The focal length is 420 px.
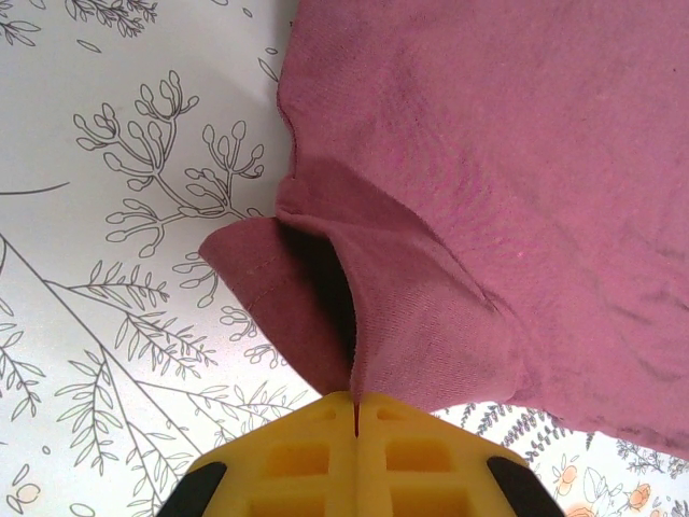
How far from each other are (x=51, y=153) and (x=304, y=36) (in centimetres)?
8.2

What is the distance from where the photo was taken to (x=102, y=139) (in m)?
0.119

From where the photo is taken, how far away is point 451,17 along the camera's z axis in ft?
0.507

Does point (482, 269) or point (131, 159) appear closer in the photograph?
point (131, 159)

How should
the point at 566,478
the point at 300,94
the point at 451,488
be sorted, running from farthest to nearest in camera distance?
the point at 566,478 > the point at 300,94 > the point at 451,488

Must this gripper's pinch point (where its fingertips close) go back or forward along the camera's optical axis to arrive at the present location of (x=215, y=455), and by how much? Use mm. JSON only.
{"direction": "back", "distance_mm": 27}

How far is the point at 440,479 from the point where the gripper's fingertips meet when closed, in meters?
0.036

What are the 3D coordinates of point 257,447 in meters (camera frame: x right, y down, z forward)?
(-0.015, 0.031, 0.069)

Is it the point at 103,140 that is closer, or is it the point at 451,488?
the point at 451,488

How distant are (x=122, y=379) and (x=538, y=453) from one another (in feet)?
0.649

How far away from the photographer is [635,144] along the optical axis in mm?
204

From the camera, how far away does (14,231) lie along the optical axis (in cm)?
11.4

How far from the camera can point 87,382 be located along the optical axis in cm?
12.7

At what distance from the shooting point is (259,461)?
0.066 metres

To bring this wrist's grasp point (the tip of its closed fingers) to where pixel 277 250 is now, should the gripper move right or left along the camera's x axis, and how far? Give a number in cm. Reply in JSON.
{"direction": "left", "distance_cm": 2.4}

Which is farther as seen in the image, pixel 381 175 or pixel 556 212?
pixel 556 212

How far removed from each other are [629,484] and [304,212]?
0.260 m

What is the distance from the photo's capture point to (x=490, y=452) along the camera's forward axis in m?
0.066

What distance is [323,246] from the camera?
0.447 feet

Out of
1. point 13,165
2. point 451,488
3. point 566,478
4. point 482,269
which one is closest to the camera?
point 451,488

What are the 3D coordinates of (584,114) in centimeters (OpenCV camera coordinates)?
(10.7, -6.5, 18.8)

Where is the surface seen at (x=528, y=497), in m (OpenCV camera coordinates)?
(0.024, 0.032, 0.055)

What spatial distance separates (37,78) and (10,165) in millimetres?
24

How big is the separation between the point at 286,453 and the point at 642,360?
237 millimetres

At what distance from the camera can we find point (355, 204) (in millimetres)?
151

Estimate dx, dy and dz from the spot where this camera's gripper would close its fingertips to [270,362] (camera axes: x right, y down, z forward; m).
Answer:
(-0.029, 0.002, 0.055)

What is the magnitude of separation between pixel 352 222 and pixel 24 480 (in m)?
0.129
